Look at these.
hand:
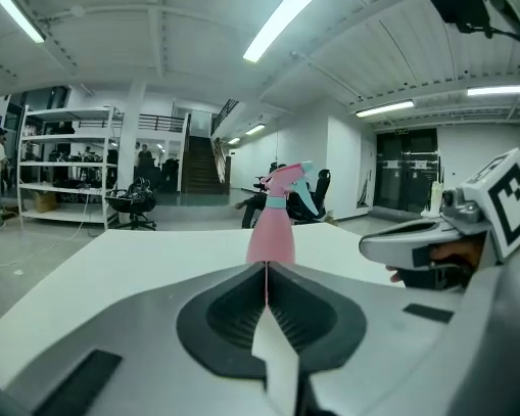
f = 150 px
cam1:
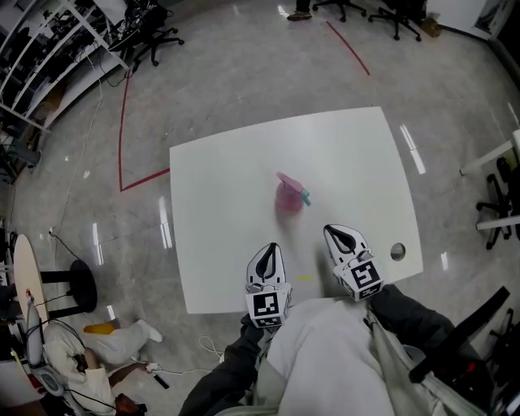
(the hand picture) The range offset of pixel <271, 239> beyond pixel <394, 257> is 3.5 in.
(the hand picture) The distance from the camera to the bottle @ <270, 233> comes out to 8.5 in.
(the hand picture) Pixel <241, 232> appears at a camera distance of 21.7 in.
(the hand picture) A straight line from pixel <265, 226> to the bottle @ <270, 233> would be 0.5 in long.
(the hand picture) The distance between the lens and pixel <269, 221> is 8.6 in.
